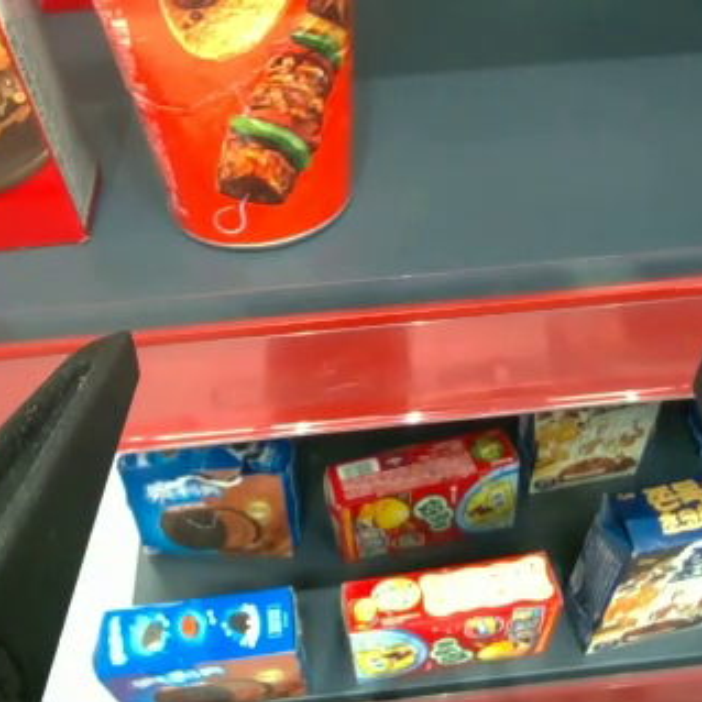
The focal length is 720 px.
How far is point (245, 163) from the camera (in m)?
0.251
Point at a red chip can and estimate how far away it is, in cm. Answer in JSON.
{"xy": [234, 64], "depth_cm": 22.6}
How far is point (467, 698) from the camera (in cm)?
56.3
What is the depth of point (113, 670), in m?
0.505
